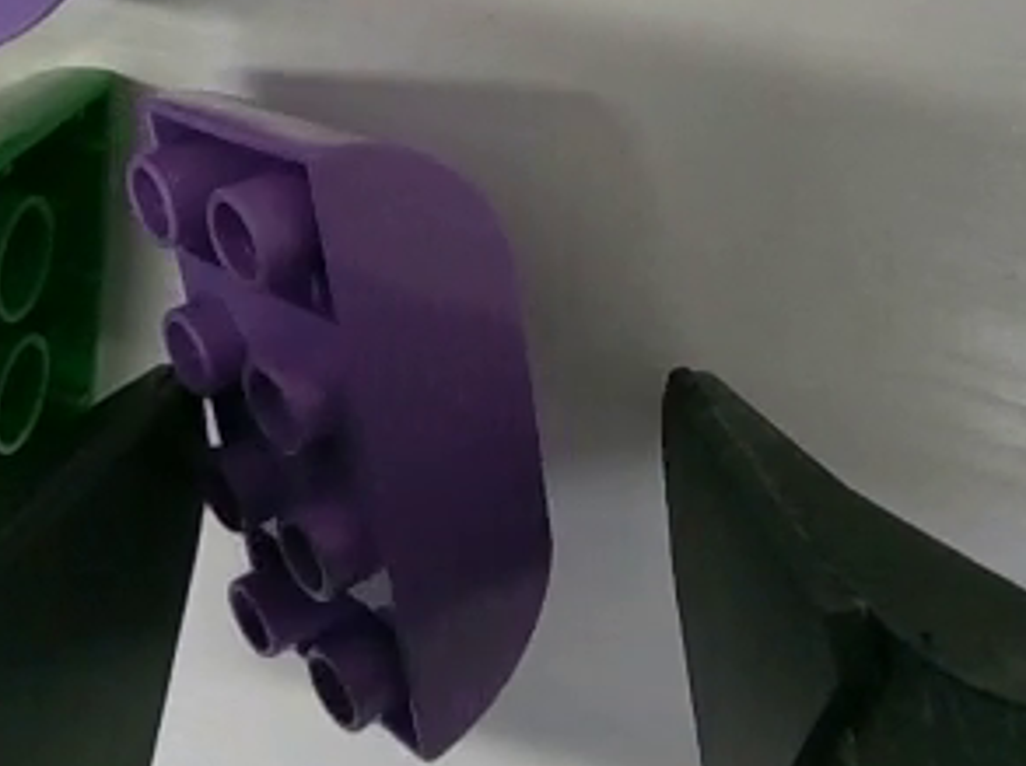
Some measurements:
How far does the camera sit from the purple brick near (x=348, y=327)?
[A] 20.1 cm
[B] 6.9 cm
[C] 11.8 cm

C

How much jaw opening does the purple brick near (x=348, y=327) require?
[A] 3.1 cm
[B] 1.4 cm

A

